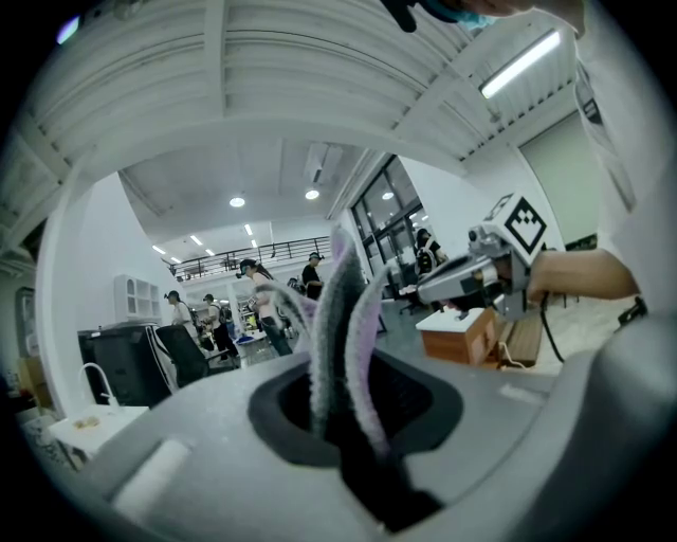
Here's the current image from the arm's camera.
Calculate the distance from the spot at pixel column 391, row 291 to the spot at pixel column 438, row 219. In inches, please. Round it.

135in

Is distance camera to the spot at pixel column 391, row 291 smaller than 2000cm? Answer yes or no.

Yes

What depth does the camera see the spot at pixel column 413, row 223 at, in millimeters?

4729mm

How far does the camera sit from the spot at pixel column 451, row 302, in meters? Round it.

0.21m

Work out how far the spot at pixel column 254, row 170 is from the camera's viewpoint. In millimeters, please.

4751mm

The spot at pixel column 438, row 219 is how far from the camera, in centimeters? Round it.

351cm

